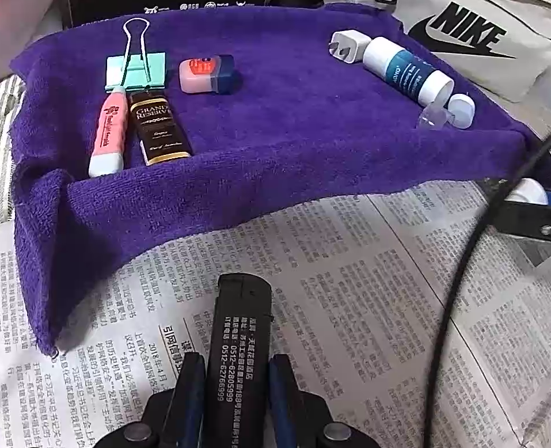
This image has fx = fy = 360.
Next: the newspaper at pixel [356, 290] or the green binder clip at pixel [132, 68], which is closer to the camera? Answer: the newspaper
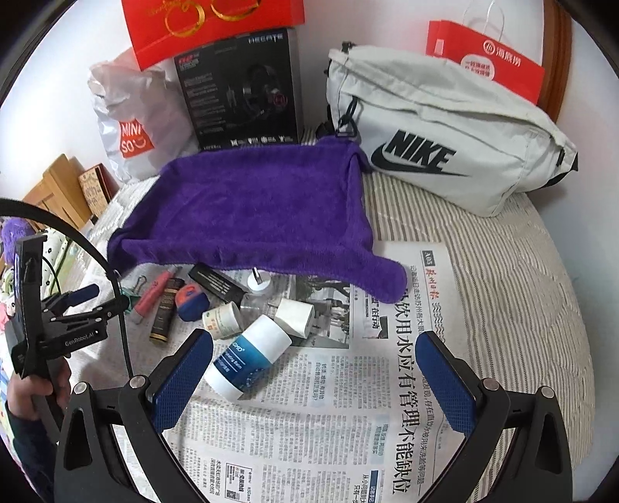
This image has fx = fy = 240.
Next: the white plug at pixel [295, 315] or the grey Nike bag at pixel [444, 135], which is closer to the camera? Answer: the white plug
